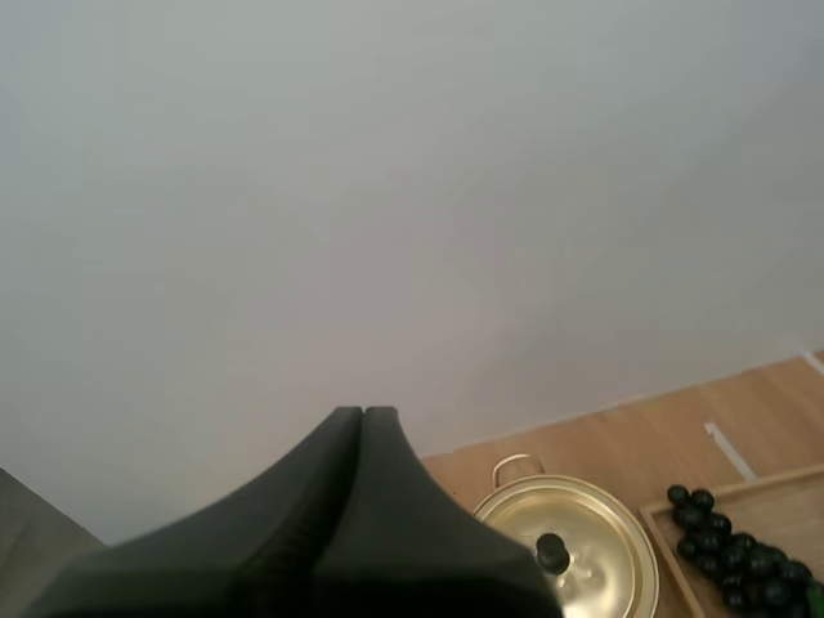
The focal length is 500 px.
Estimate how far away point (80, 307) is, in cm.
44.4
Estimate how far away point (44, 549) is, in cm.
70.1
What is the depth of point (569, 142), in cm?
42.6
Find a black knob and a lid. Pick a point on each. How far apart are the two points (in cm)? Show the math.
Black knob: at (554, 556), depth ≈ 42.1 cm
Lid: at (590, 547), depth ≈ 44.1 cm
Offset across the image ≈ 3.7 cm
Depth offset = 44.1 − 42.1 = 2.0 cm
Distance = √(offset across the image² + depth offset²) = √(3.7² + 2.0²) = 4.2 cm
